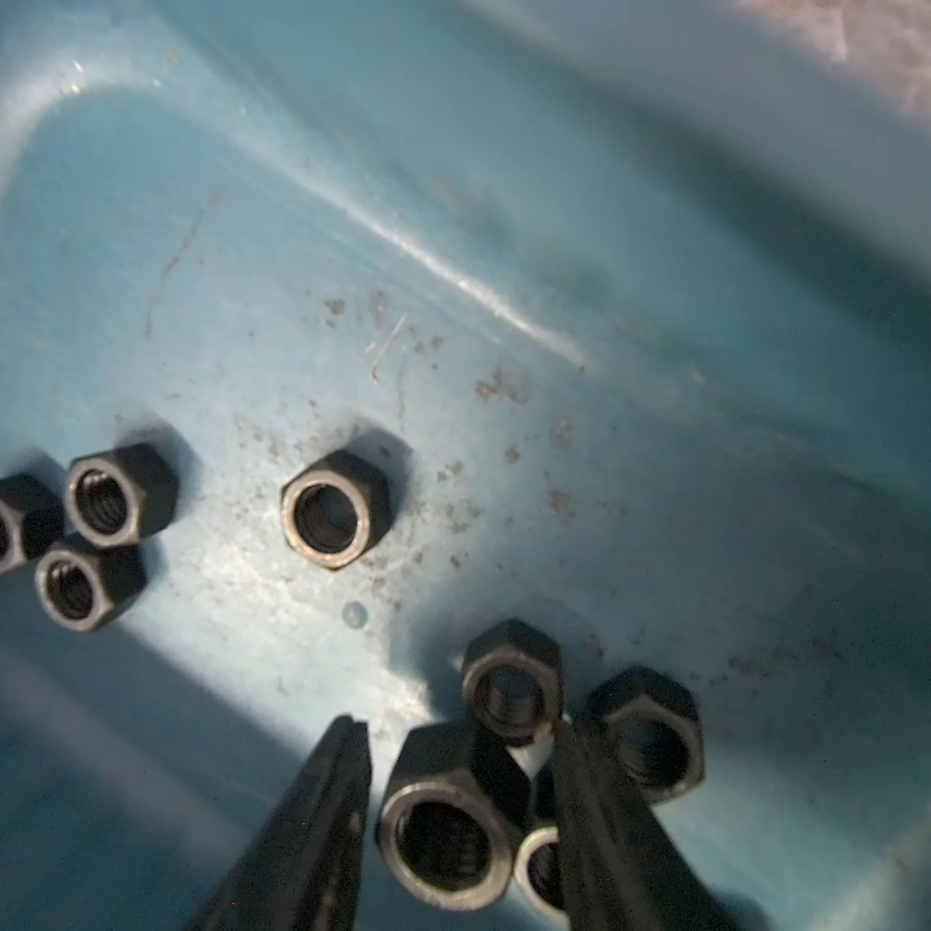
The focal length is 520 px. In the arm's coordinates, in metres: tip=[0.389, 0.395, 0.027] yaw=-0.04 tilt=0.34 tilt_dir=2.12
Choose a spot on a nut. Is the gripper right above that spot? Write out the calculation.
Nut: at (445, 831)
Where the gripper would land: (457, 752)
Gap right in the picture: about -0.001 m
Gap up in the picture: about -0.013 m
Picture right, in the arm's axes = (cos(yaw), sin(yaw)) = (cos(-0.04), sin(-0.04)) = (0.999, -0.040)
Picture up, in the arm's axes = (-sin(yaw), cos(yaw)) = (0.040, 0.999)
Move = gap right * picture right + gap up * picture up = -0.001 * (0.999, -0.040) + (-0.013) * (0.040, 0.999) = (-0.002, -0.013) m
New position = tip + move = (0.389, 0.395) + (-0.002, -0.013) = (0.387, 0.382) m
Length of the move = sqrt((-0.002)^2 + (-0.013)^2) = 0.013 m
Lined up (within 0.02 m)? 0.013 < 0.02, so yes
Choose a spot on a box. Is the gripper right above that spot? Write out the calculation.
Box: at (515, 265)
Where the gripper would land: (457, 752)
Gap right in the picture: about 0.008 m
Gap up in the picture: about 0.080 m
Picture right, in the arm's axes = (cos(yaw), sin(yaw)) = (cos(-0.04), sin(-0.04)) = (0.999, -0.040)
Picture up, in the arm's axes = (-sin(yaw), cos(yaw)) = (0.040, 0.999)
Move = gap right * picture right + gap up * picture up = 0.008 * (0.999, -0.040) + 0.080 * (0.040, 0.999) = (0.011, 0.080) m
New position = tip + move = (0.389, 0.395) + (0.011, 0.080) = (0.400, 0.475) m
Length of the move = sqrt(0.011^2 + 0.080^2) = 0.081 m
Lined up (within 0.02 m)? 0.081 >= 0.02, so no
